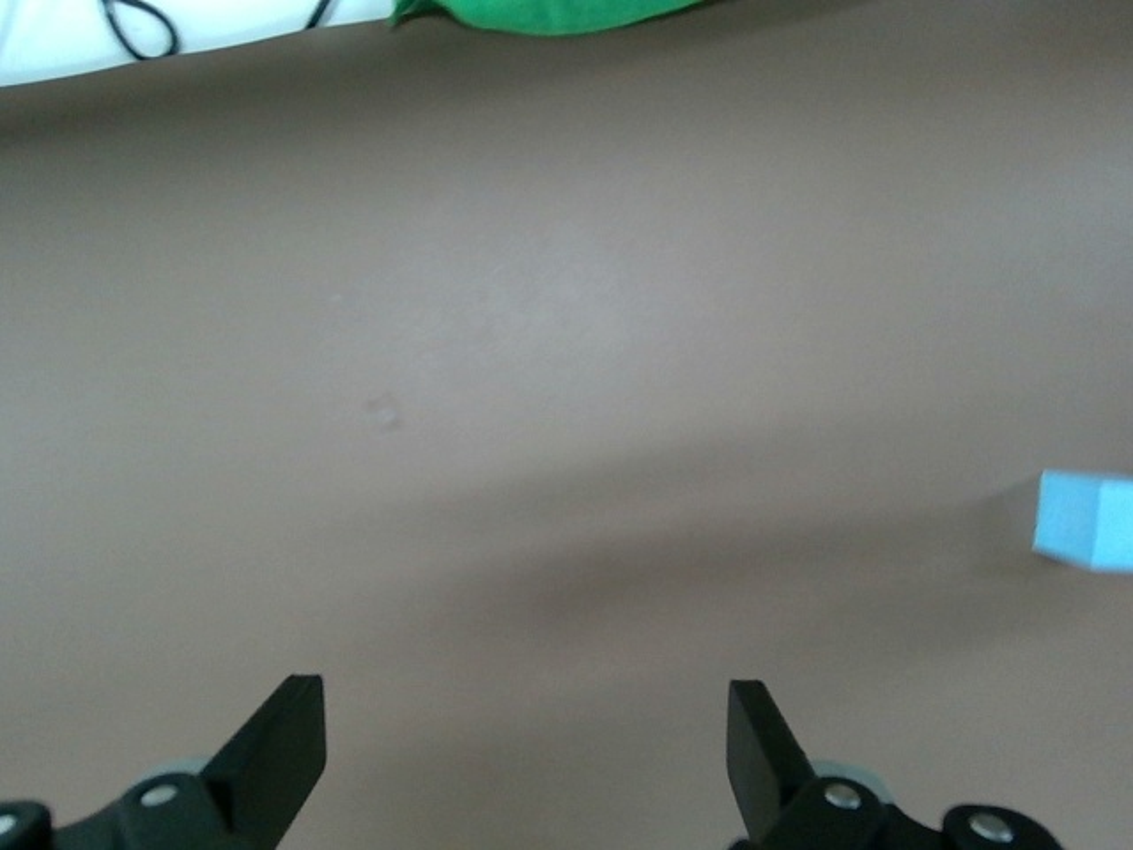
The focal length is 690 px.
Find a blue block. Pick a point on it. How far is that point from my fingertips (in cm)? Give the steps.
Where the fingertips would meet: at (528, 692), depth ≈ 16.4 cm
Blue block: at (1084, 523), depth ≈ 50.4 cm
Ahead = object depth − fingertip depth = 50.4 − 16.4 = 34.0 cm
Right of the fingertips ≈ 39.0 cm
Down from the fingertips ≈ 0.5 cm
Distance = √(ahead² + right² + down²) = √(34.0² + 39.0² + 0.5²) = 51.7 cm
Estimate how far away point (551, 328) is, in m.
0.505
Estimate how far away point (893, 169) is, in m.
0.495
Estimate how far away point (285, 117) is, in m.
0.487
